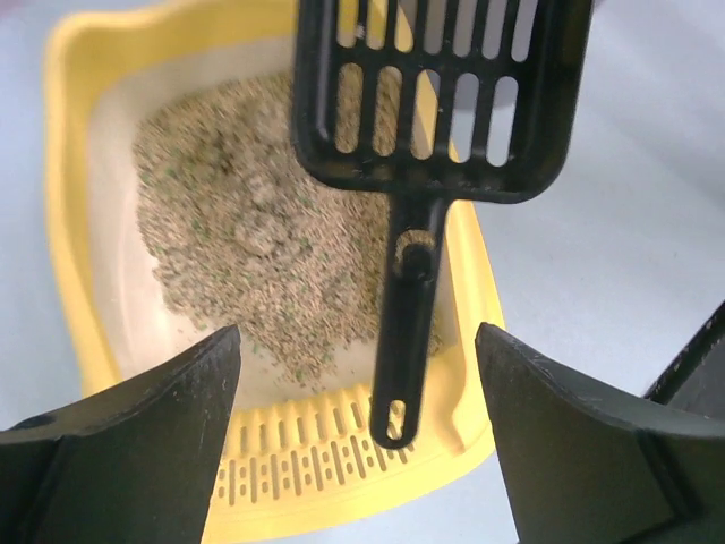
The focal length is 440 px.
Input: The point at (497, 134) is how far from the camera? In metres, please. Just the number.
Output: 0.409
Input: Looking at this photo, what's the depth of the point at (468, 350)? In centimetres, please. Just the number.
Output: 27.0
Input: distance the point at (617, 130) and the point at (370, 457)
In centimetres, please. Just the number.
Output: 38.2
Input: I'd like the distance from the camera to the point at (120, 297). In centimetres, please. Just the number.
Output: 33.9
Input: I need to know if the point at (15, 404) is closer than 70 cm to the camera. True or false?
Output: true
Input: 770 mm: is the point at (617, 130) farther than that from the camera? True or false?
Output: false
